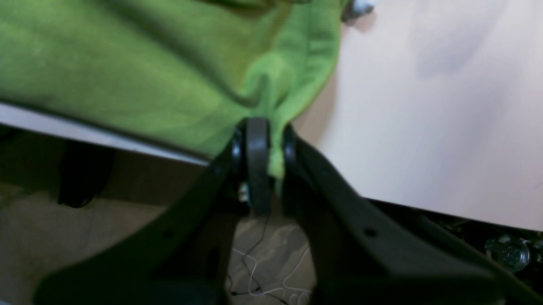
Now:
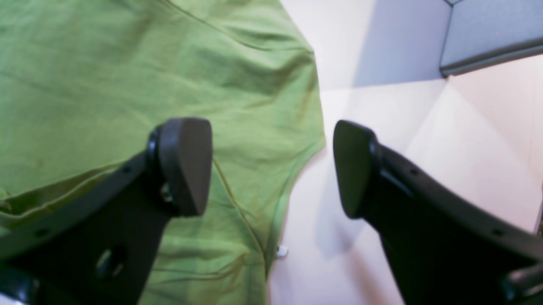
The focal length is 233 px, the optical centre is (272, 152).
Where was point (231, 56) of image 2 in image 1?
out of view
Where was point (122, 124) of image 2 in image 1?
out of view
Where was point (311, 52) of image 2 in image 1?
out of view
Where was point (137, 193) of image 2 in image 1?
on the gripper
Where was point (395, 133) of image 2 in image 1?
out of view
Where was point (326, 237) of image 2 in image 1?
[431, 36]
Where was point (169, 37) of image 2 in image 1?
out of view
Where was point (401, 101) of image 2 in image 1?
out of view
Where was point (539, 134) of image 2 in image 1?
out of view
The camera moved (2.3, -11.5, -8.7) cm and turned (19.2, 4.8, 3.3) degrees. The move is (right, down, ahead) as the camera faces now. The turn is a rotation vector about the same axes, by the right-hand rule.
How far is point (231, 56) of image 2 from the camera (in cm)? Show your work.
Match in image 1: out of view, so can't triangulate
Depth ≈ 21.0 cm
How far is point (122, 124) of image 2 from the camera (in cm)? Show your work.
Match in image 1: out of view, so can't triangulate
Depth ≈ 17.8 cm
